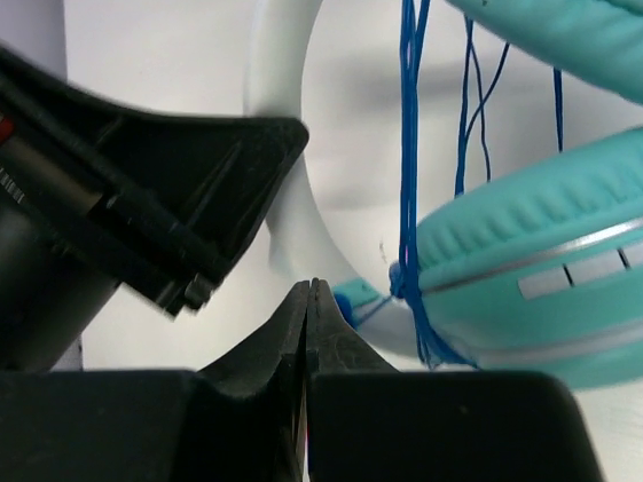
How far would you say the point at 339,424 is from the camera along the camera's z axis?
31 mm

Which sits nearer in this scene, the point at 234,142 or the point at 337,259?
the point at 234,142

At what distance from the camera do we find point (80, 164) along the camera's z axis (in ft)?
0.45

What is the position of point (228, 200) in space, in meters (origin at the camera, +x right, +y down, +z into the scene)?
(-0.035, -0.015, 0.173)

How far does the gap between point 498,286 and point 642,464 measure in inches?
7.09

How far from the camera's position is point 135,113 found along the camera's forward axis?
0.15 m

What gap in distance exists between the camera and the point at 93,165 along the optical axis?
136mm

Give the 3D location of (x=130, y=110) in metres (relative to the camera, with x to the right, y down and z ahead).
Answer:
(-0.062, -0.043, 0.147)

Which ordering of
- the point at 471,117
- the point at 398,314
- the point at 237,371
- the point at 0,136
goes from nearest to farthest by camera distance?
the point at 237,371 → the point at 0,136 → the point at 398,314 → the point at 471,117

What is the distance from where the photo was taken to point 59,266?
0.445 ft

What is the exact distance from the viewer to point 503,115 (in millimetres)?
242

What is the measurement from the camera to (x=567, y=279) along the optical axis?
0.335 ft

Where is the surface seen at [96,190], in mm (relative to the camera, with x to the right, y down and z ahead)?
(-68, -15, 137)

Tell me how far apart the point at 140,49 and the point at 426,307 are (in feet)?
1.41

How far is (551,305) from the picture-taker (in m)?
0.10

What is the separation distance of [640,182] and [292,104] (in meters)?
0.14

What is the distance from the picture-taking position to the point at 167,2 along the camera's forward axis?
1.354ft

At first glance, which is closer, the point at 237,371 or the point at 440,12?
the point at 237,371

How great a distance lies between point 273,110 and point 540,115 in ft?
0.46

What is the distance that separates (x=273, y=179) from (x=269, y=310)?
18.8 centimetres

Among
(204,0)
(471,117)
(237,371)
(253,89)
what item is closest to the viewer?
(237,371)

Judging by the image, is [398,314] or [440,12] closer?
[398,314]
